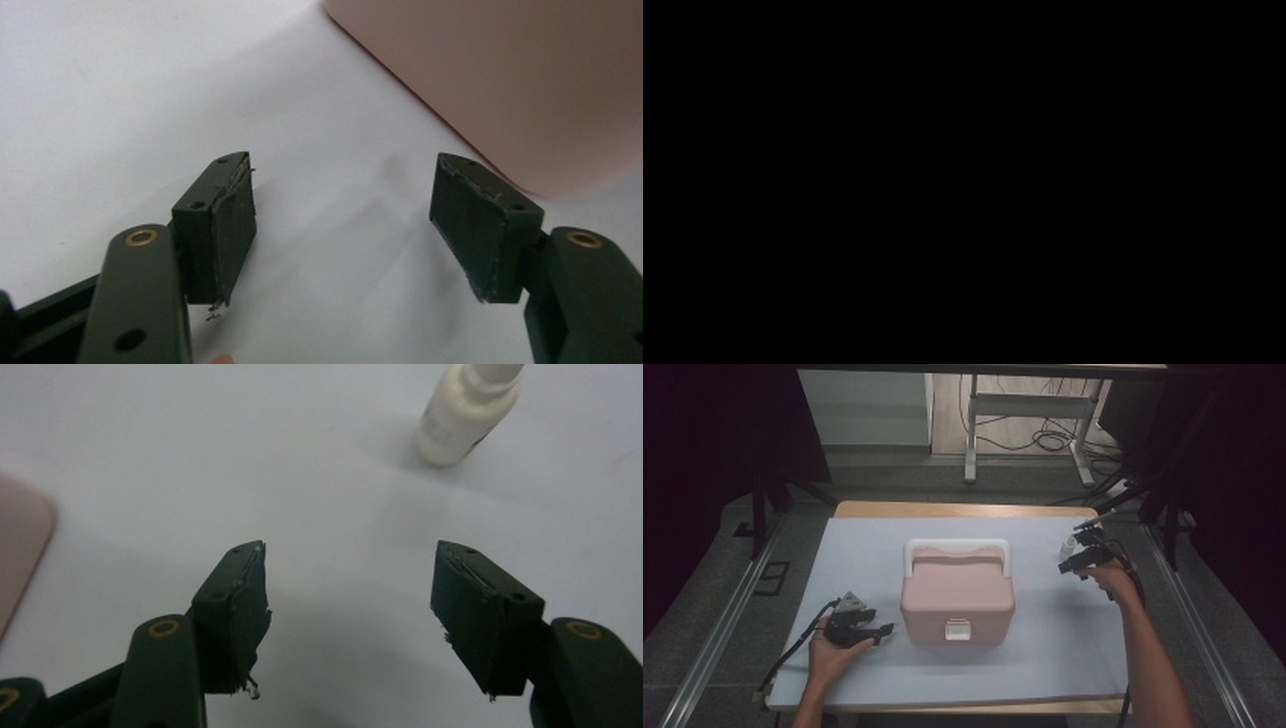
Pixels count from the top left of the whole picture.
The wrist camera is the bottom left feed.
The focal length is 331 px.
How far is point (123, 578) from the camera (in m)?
0.179
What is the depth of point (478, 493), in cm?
17.4
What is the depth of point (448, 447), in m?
0.156
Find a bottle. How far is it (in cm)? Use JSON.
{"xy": [468, 416], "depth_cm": 12.6}
